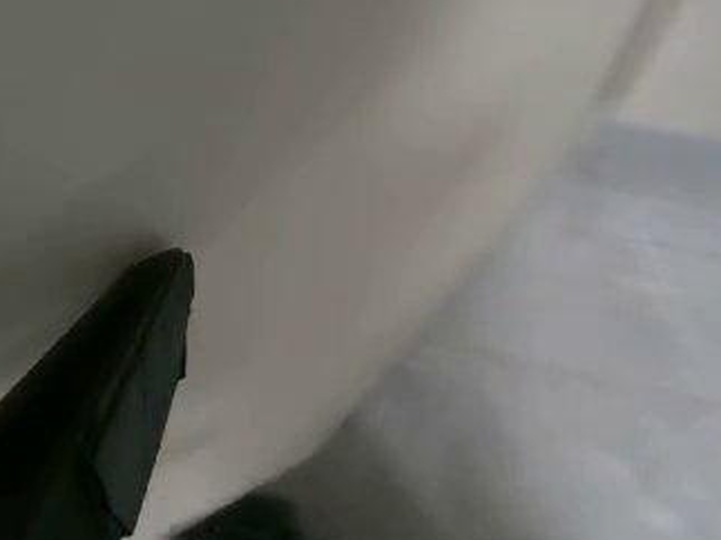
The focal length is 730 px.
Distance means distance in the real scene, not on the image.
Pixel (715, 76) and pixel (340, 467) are 0.50 metres apart.
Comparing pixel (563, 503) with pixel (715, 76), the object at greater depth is pixel (563, 503).
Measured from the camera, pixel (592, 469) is 0.70 metres away.
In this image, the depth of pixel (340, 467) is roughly 0.74 metres.
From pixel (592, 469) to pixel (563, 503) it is 0.04 metres.
